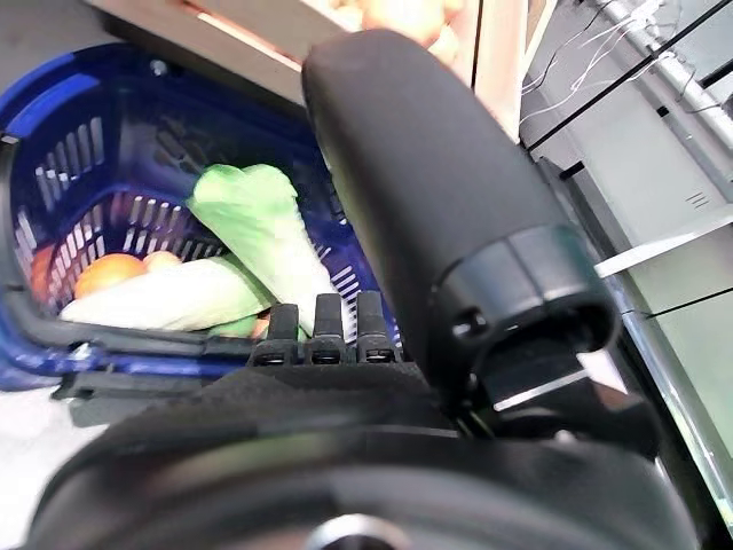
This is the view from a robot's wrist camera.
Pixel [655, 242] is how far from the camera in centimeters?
The depth is 114.6 cm.
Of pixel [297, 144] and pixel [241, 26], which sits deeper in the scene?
Pixel [297, 144] is the more distant one.
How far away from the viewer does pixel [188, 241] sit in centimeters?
I'd say 49.6 cm.
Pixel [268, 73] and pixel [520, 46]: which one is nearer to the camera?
Pixel [268, 73], by the look of it.
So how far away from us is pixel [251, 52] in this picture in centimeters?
I'd estimate 28.8 cm.
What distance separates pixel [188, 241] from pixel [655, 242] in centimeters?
Around 138.0 cm, point to point.
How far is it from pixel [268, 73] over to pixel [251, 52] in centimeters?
They're about 2.6 cm apart.
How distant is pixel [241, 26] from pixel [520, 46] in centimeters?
Estimated: 31.8 cm.
